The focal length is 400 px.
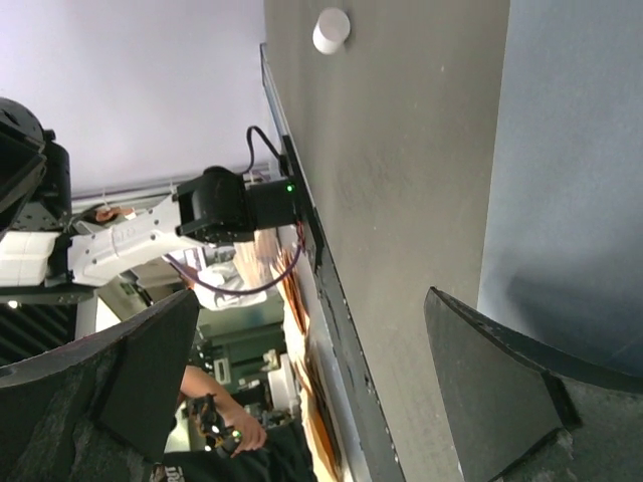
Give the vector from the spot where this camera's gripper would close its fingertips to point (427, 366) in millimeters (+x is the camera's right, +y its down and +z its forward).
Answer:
(65, 50, 77)

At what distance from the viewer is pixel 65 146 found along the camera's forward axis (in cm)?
71.2

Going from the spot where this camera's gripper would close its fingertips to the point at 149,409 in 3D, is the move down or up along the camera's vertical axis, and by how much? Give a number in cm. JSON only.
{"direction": "down", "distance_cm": 2.4}

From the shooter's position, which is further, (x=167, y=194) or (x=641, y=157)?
(x=167, y=194)

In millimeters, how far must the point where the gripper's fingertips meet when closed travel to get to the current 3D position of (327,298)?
330

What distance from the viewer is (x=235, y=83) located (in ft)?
2.301

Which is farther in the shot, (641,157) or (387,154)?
(387,154)

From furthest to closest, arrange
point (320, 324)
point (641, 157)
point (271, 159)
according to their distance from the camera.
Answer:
1. point (271, 159)
2. point (320, 324)
3. point (641, 157)

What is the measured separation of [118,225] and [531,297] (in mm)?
516

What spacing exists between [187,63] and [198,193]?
0.303 m

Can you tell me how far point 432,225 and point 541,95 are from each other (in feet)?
0.282

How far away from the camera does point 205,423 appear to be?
3.075 ft

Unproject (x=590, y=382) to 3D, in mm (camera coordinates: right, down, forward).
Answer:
(47, 24, 68)

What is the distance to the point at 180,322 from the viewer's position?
0.421ft

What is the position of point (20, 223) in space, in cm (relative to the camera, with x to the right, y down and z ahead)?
(-26.3, -1.8, 34.0)

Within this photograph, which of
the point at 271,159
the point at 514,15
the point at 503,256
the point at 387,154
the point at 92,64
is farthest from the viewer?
the point at 271,159

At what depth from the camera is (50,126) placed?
0.674m

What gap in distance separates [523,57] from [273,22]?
1.588 feet

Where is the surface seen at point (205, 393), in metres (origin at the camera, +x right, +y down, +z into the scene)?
(-0.308, 0.395, 1.041)

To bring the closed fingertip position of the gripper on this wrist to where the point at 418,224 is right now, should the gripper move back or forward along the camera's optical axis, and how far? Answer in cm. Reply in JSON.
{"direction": "forward", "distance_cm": 5.3}

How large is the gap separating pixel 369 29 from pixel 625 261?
0.178 meters

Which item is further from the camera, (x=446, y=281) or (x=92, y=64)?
(x=92, y=64)

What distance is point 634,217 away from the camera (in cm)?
8.8

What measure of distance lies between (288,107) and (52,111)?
0.429 meters

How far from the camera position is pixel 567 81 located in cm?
9.8

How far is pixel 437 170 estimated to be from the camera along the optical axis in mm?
171

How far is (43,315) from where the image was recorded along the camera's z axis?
11.132 feet
